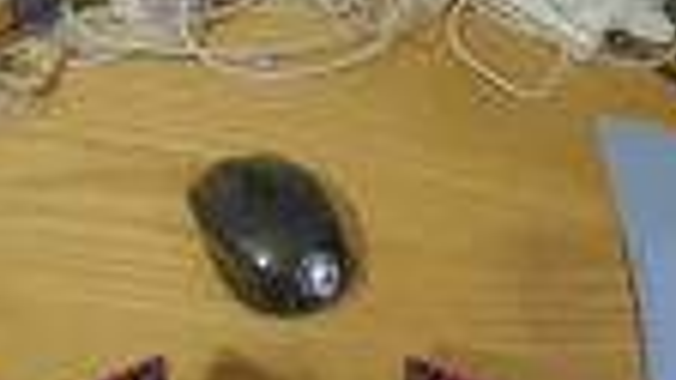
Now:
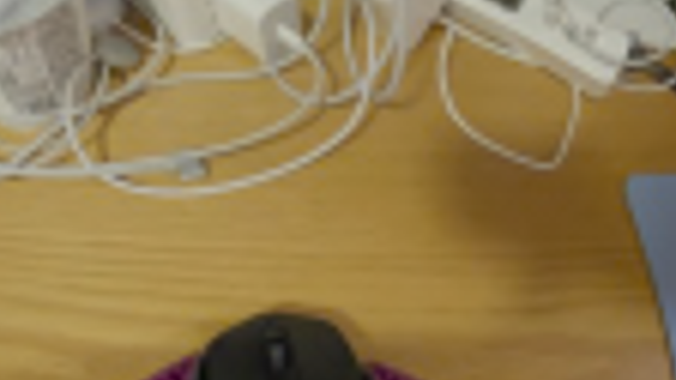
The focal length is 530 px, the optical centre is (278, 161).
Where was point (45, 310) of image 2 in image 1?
[144, 133]
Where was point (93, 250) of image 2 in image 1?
[186, 101]
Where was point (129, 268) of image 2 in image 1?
[211, 113]
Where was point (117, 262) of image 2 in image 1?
[203, 109]
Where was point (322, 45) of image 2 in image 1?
[371, 3]
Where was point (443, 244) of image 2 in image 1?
[438, 127]
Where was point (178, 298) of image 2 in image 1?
[242, 132]
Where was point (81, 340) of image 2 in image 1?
[167, 151]
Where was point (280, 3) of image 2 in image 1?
out of view
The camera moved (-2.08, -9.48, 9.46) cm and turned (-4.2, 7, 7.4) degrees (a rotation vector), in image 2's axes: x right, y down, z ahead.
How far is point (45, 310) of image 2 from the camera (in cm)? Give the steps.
Same point in image 1: (144, 133)
Lens distortion: too large to triangulate
Estimated depth ≈ 21.5 cm
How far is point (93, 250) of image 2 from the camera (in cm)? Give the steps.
Same point in image 1: (186, 101)
Lens distortion: too large to triangulate
Estimated depth ≈ 23.4 cm
